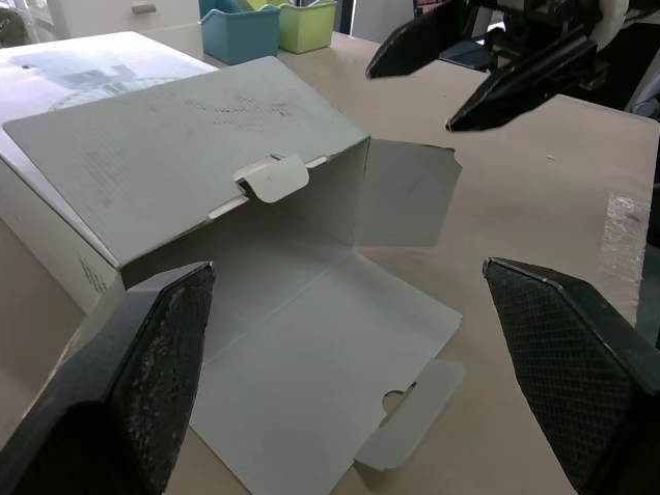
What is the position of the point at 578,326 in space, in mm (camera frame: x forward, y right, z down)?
(66, 40, 13)

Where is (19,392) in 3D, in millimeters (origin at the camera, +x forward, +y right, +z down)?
(178, -137, 64)

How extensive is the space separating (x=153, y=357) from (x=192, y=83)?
0.604 feet

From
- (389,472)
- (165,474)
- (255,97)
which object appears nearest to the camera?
(165,474)

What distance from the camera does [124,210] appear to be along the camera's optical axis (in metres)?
0.15

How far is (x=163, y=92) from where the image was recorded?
7.85 inches

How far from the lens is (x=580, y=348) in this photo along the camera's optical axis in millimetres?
65

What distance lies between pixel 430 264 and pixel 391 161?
79 mm

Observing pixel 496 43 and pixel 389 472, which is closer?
pixel 389 472

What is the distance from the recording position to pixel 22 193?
0.19 m

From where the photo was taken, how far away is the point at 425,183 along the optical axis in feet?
0.82

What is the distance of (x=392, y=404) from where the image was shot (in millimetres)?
192

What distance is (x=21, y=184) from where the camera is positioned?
0.18m

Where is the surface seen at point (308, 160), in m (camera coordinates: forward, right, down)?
(0.198, -0.010, -0.042)

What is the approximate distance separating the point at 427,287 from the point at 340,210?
0.07 m

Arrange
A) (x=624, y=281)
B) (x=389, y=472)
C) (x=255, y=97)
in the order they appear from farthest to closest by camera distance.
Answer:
(x=624, y=281) → (x=255, y=97) → (x=389, y=472)

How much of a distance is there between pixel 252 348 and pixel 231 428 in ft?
0.14

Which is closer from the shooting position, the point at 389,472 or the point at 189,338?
the point at 189,338

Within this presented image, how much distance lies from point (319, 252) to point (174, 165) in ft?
0.41

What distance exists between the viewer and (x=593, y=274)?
289 millimetres

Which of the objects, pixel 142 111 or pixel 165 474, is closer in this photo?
pixel 165 474

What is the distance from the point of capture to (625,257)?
30.9cm

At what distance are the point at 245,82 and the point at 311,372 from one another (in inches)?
6.25
